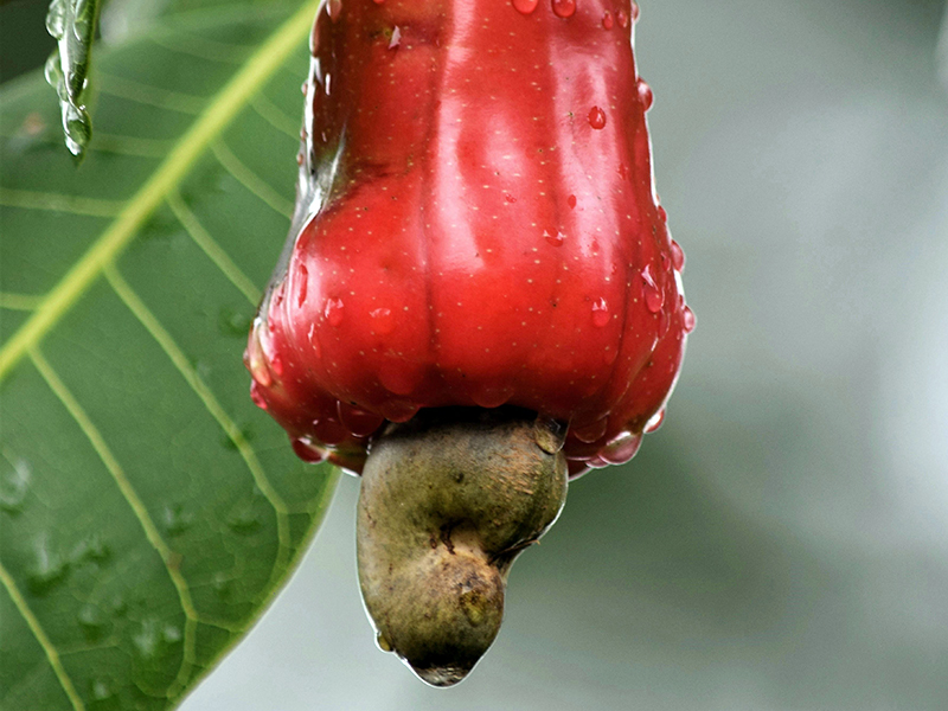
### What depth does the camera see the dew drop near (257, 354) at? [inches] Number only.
7.5

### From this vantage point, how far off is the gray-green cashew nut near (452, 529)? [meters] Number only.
0.175

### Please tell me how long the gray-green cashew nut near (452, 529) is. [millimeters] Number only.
28

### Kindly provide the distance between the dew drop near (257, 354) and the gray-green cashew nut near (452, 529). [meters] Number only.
0.034

